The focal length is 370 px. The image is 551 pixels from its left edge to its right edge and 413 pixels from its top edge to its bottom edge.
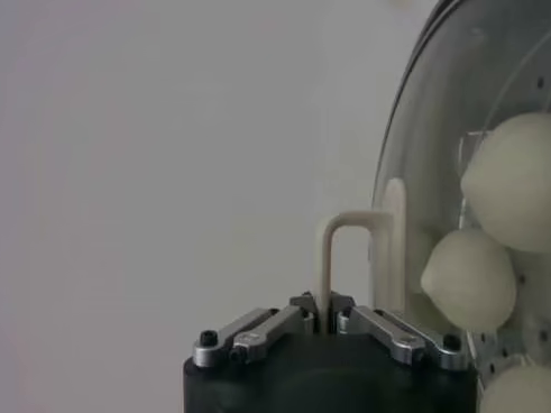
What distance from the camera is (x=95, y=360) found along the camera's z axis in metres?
0.52

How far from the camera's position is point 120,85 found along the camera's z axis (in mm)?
517

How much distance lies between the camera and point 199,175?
1.715 feet

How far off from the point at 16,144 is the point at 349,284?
0.49m

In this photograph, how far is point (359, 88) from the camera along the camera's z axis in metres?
0.50

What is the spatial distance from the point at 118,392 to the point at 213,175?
0.32m

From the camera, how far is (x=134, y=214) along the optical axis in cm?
52.4

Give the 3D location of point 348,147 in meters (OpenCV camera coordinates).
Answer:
(0.101, -0.081, 0.504)

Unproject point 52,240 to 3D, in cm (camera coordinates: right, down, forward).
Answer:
(-30.0, 4.6, 52.1)

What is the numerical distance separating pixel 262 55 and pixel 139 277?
34.9 cm

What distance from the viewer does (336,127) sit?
506 millimetres

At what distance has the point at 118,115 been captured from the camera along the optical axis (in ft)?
1.70

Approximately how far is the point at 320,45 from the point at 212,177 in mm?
234

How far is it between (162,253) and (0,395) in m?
0.28

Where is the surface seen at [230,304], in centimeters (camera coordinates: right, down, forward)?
(-6.0, 13.4, 51.0)

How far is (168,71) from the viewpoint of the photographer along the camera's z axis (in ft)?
1.72

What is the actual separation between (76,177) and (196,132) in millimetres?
171

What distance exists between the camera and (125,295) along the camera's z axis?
520 mm
